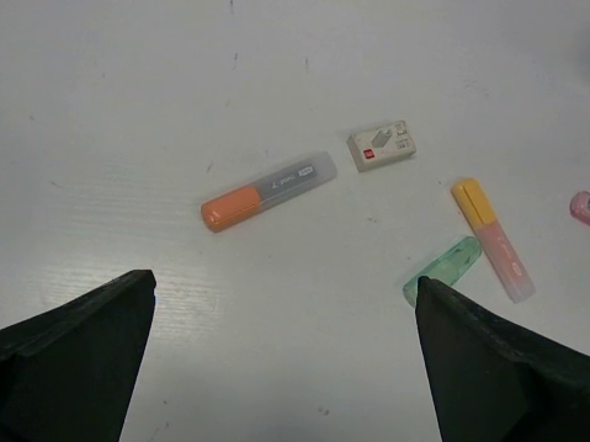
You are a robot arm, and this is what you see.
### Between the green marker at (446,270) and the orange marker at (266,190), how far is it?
16.5 cm

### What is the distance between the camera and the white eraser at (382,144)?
41.8 cm

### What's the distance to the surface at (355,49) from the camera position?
45.5 cm

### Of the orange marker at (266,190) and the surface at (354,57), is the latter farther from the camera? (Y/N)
Y

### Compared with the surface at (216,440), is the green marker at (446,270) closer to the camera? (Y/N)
N

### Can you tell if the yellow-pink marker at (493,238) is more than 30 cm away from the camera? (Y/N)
Y

